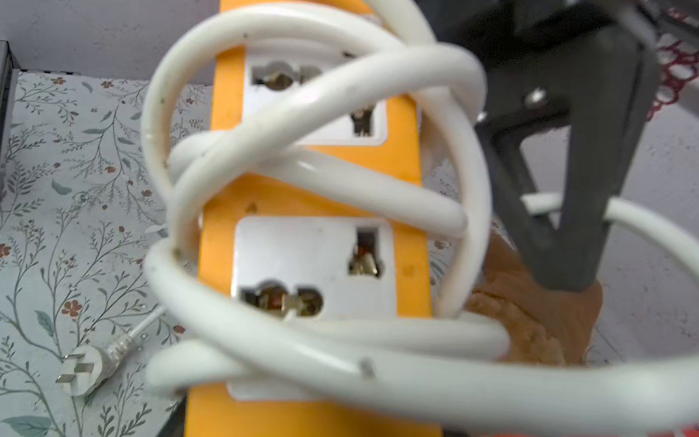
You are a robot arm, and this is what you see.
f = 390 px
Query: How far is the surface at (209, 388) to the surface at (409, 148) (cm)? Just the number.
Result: 5.9
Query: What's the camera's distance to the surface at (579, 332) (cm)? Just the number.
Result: 43.6
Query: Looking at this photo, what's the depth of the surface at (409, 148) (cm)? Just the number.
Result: 8.5
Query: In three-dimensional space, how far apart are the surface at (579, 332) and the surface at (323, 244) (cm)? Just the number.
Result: 44.3
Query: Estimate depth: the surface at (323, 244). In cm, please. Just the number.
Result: 7.8
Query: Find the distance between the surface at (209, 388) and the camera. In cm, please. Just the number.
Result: 7.1
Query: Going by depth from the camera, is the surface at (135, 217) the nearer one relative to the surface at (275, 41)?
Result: No.
